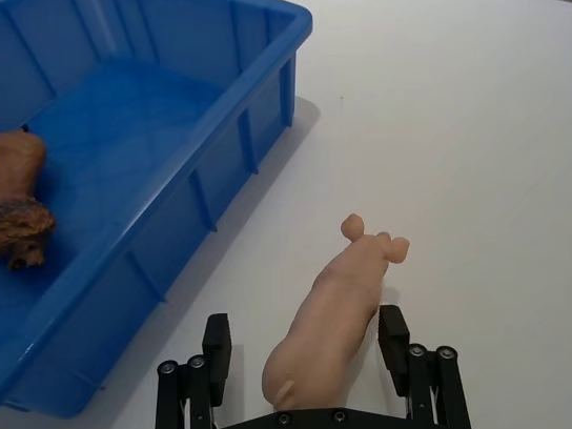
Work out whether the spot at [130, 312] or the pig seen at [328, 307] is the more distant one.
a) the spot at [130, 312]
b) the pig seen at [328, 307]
a) the spot at [130, 312]

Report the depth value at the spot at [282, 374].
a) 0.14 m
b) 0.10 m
a) 0.14 m

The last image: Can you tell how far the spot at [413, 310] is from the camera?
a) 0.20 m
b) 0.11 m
a) 0.20 m

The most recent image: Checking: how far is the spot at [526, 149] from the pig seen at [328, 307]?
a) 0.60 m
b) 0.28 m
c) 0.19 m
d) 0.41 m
c) 0.19 m

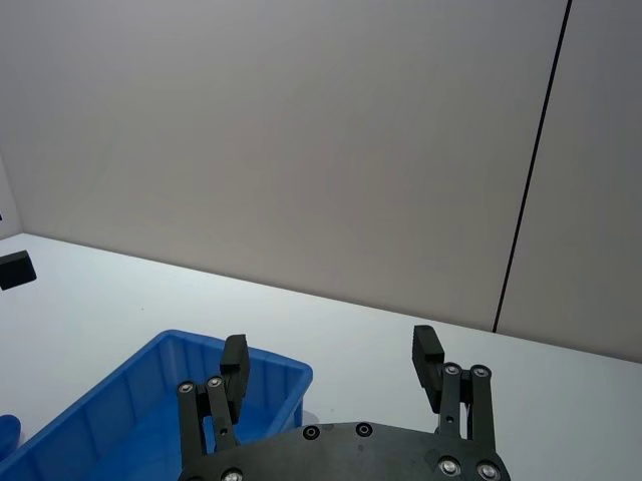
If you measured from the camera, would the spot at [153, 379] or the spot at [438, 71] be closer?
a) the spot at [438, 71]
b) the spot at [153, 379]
b) the spot at [153, 379]

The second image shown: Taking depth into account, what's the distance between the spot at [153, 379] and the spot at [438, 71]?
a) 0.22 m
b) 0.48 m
b) 0.48 m

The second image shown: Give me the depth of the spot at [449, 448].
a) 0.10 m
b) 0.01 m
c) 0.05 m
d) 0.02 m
a) 0.10 m

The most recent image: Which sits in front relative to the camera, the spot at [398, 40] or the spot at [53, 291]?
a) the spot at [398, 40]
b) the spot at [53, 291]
a) the spot at [398, 40]

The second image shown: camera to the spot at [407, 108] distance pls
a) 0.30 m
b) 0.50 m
b) 0.50 m

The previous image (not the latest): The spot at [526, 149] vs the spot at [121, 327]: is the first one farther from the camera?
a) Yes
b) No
a) Yes

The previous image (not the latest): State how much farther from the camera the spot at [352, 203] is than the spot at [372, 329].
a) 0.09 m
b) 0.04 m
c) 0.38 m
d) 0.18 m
b) 0.04 m

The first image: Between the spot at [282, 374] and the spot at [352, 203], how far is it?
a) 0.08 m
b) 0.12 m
b) 0.12 m

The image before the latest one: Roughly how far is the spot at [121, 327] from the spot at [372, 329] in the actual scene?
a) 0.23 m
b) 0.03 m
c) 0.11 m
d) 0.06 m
c) 0.11 m

